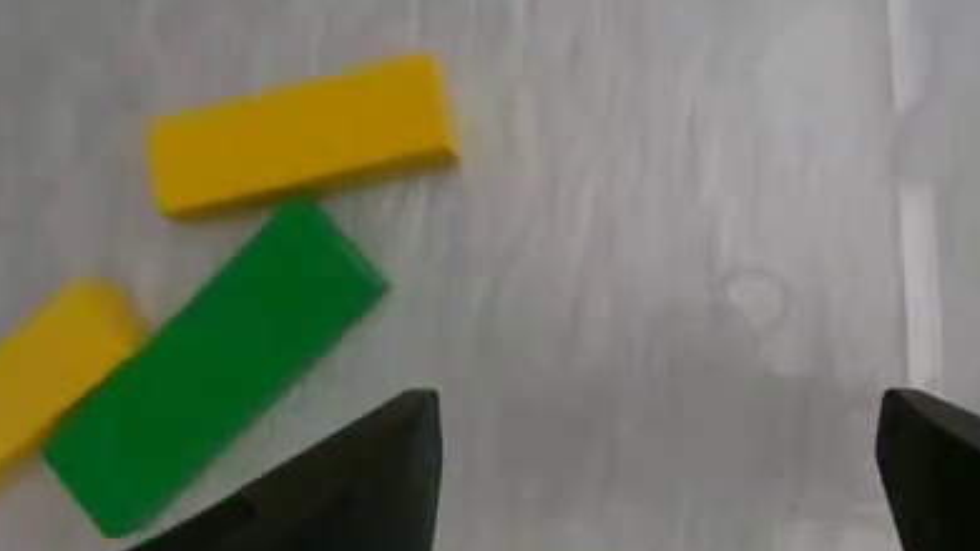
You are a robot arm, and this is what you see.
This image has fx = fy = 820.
How big is the green block at <295, 288> along its longest side?
Answer: about 3.7 in
I'm about to grab the green block at <295, 288>. How wide is it?
Answer: about 1.3 in
depth from camera for the green block at <295, 288>
Answer: about 7.8 in
